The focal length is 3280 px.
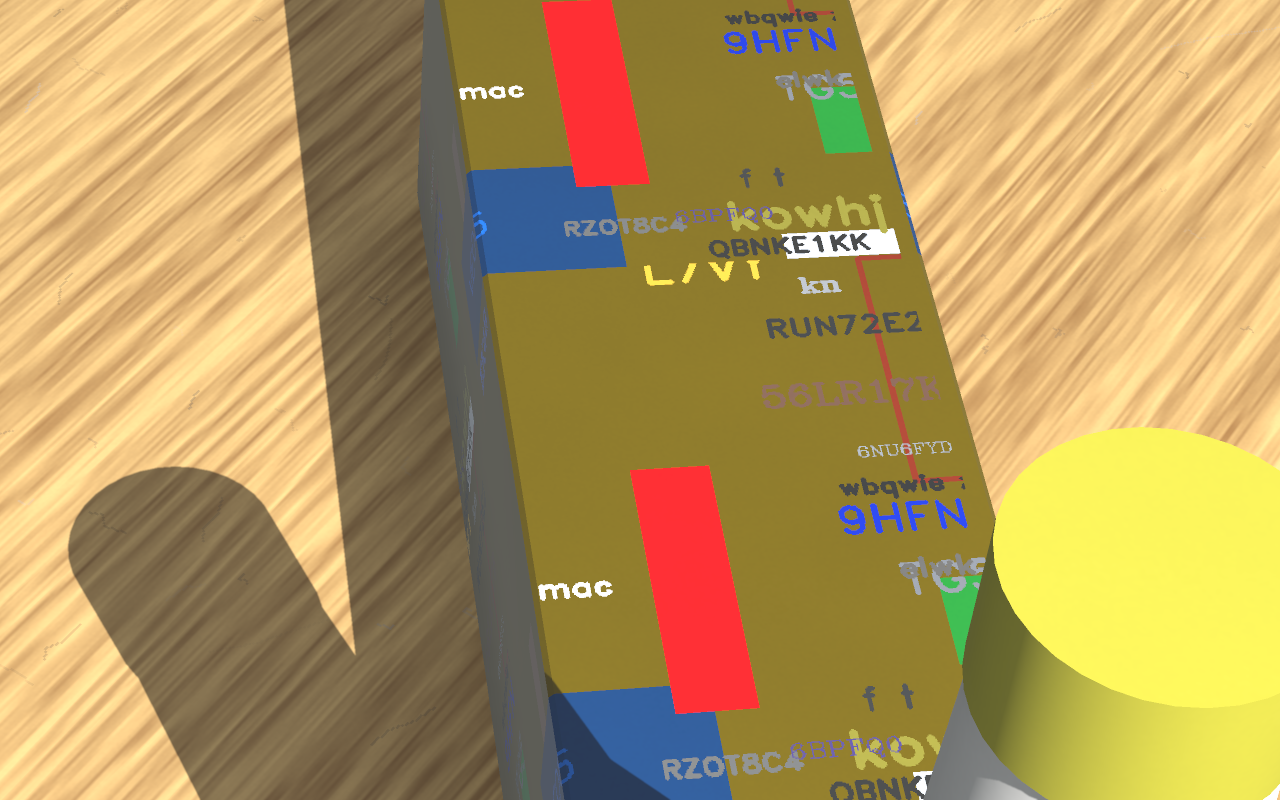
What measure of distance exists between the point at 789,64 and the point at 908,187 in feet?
0.279

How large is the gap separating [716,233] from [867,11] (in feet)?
0.511

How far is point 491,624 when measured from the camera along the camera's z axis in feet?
1.748

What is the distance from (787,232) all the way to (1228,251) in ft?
0.444

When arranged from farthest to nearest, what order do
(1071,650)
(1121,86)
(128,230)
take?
(1121,86) → (128,230) → (1071,650)

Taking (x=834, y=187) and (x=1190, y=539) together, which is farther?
(x=834, y=187)

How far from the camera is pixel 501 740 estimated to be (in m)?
0.527

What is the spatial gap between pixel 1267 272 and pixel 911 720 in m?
0.195

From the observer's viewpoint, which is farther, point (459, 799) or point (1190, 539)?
point (459, 799)

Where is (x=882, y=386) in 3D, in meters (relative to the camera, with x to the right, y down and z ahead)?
(0.038, -0.002, 0.507)

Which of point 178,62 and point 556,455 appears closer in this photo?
point 556,455

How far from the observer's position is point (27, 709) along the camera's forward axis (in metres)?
0.535

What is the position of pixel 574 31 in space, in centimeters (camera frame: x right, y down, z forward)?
(-1.1, -6.3, 55.7)

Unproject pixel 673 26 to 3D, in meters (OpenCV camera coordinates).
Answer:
(0.006, -0.064, 0.560)

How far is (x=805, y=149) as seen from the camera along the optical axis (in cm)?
54.2

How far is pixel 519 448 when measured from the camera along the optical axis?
0.493 metres

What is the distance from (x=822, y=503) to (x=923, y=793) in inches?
2.11

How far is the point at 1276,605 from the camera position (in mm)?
268

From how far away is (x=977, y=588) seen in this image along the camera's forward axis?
48.1cm

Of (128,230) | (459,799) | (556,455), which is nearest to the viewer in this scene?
(556,455)

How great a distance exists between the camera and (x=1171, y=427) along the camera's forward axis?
59.8cm

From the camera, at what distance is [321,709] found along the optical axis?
1.772ft

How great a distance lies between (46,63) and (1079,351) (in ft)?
0.682
